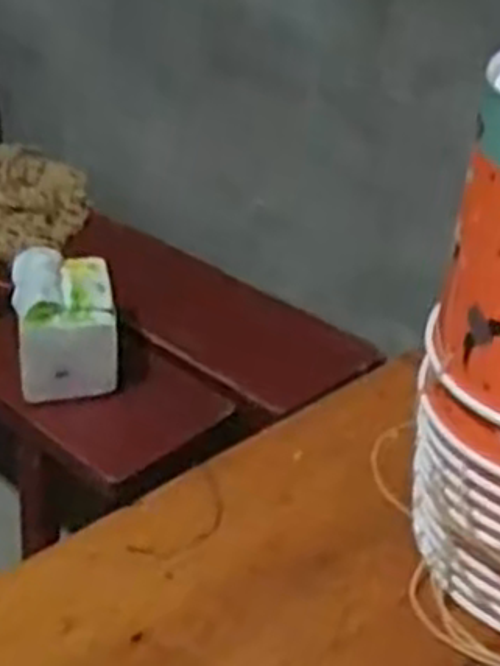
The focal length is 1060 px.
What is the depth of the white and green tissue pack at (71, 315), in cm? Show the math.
Opposite edges: (47, 247), (65, 400)
Physical span ≈ 15.4 cm
Apparent span = √((65 − 47)² + (400 − 247)²) = 154 px
Distance = focal length × physical span ÷ apparent span = 1060 × 15.4 ÷ 154 = 106.0 cm
